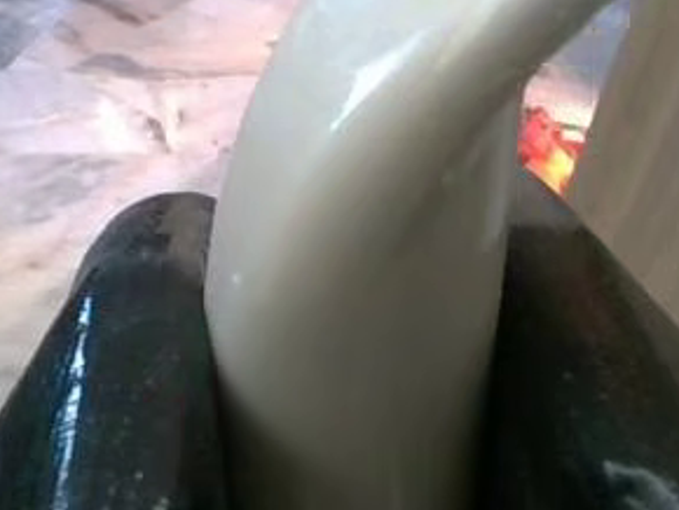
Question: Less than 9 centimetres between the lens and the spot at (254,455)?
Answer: yes

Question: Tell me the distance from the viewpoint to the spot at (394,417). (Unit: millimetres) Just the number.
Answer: 65

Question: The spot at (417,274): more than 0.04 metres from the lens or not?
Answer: yes

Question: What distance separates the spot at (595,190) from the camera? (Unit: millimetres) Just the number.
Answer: 916

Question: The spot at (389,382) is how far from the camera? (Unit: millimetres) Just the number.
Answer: 63

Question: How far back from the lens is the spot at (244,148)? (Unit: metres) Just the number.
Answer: 0.067

